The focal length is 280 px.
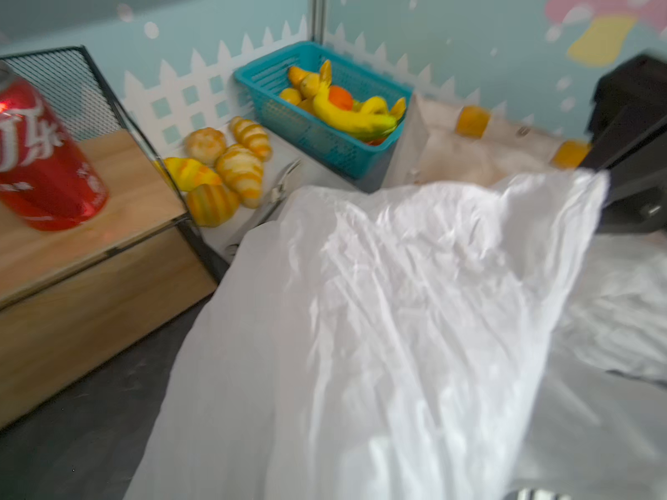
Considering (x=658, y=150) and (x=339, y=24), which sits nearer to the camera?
(x=658, y=150)

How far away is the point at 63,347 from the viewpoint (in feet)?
1.195

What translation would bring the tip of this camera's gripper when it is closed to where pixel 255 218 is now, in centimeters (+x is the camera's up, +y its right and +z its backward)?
(10.2, -14.1, -40.8)

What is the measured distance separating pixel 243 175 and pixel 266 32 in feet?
1.066

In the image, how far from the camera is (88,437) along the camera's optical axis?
13.08 inches

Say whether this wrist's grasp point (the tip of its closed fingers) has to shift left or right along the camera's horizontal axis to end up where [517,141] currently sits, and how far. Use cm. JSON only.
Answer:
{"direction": "right", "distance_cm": 24.4}

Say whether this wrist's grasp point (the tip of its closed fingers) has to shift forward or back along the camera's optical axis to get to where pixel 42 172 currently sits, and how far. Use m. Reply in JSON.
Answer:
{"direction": "forward", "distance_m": 0.130}

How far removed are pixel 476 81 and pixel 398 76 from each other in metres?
0.181

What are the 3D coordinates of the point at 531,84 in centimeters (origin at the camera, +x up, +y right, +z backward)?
(30.2, 38.6, -50.9)

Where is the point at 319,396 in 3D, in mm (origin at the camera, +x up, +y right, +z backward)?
(-31, -3, -66)

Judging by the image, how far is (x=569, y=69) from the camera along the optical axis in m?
0.463

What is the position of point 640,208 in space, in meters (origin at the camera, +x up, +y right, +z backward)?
(0.022, 0.175, -0.146)

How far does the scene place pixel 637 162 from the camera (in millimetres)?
127

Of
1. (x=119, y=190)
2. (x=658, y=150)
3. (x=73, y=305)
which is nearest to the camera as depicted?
(x=658, y=150)

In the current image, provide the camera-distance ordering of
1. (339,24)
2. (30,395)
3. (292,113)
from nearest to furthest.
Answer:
(30,395), (292,113), (339,24)

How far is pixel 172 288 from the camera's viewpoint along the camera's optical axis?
41.5cm

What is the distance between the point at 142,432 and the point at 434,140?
1.569 feet

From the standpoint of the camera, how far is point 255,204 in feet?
1.686

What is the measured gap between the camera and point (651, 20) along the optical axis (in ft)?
1.237

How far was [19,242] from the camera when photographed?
0.261 metres

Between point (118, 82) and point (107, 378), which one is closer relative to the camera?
point (107, 378)

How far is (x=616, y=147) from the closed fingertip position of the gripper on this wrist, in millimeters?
176

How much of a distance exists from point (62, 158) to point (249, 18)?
0.484 metres

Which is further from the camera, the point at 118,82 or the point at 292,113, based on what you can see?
the point at 292,113

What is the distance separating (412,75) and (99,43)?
1.875 feet

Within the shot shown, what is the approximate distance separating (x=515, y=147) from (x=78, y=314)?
612 millimetres

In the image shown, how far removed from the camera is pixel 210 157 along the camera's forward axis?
0.537 m
